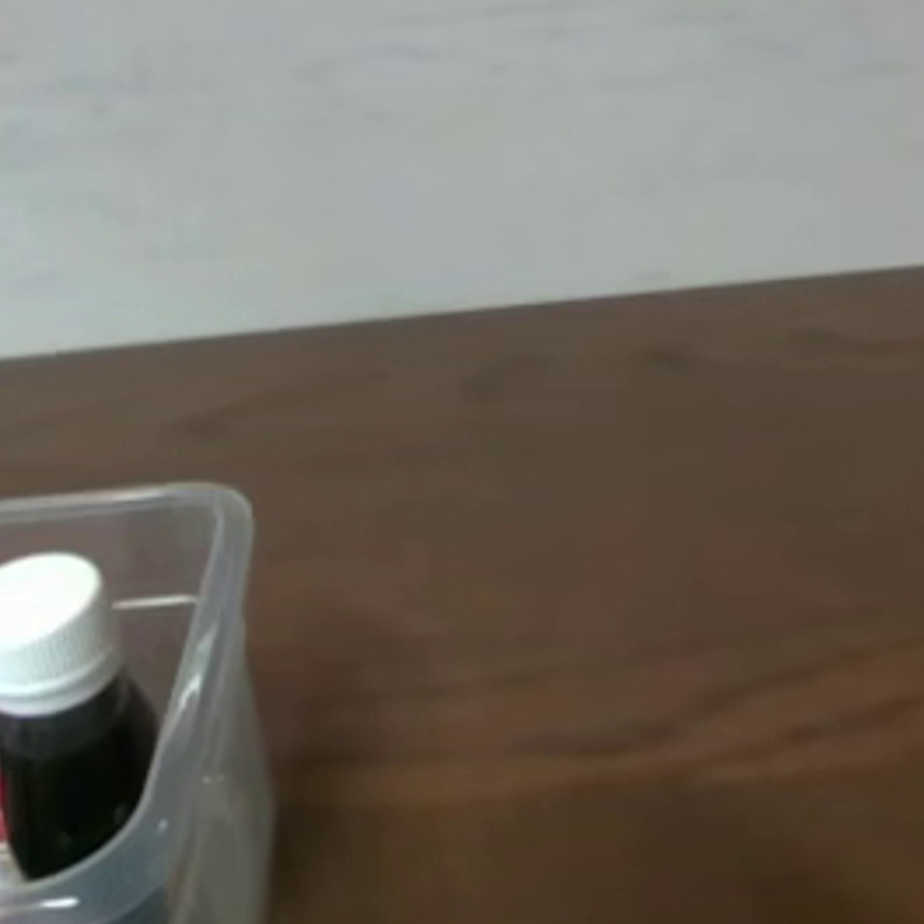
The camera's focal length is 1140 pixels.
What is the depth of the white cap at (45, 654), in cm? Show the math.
Real size ~ 3.3 cm
Endpoints: (14, 560), (64, 710)
Apparent size = sqrt((64 - 14)**2 + (710 - 560)**2) = 158 px
Distance = focal length * real size / apparent size = 1140 * 3.3 / 158 = 23.8 cm
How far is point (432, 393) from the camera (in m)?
0.543
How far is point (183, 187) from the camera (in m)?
0.581
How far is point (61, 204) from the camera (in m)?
0.584
